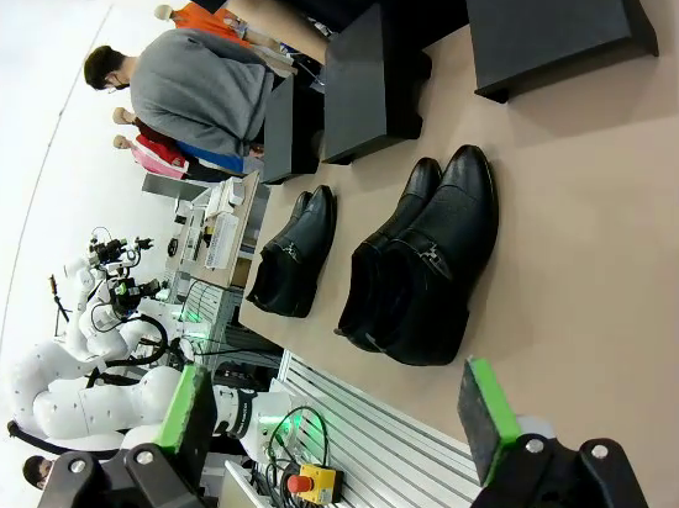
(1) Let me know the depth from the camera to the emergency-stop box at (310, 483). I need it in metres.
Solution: 0.804 m.
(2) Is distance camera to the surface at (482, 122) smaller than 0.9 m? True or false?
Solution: True.
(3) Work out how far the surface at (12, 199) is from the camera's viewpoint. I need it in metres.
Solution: 3.474 m.
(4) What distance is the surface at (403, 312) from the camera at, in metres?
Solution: 0.500 m.
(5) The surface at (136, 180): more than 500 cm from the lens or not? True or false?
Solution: False.
